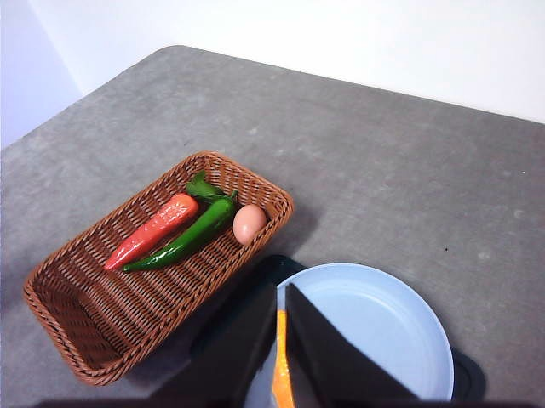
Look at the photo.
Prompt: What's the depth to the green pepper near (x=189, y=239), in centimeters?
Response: 47.7

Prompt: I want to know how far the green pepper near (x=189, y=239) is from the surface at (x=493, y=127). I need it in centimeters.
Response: 49.3

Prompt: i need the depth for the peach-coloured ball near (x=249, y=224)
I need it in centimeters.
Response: 46.6

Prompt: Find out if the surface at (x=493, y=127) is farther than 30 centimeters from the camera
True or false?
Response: true

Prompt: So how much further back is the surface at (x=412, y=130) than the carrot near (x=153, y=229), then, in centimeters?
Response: 13.4

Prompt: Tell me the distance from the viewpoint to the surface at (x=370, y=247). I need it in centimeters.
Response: 48.5

